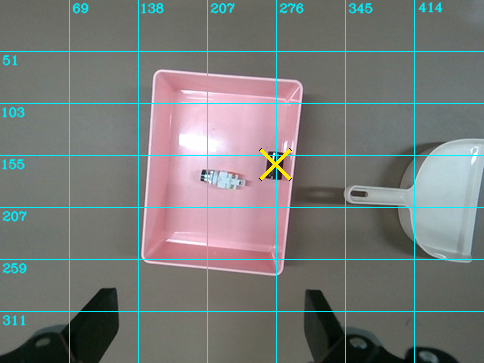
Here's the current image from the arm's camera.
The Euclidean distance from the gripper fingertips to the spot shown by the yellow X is 45.0cm.
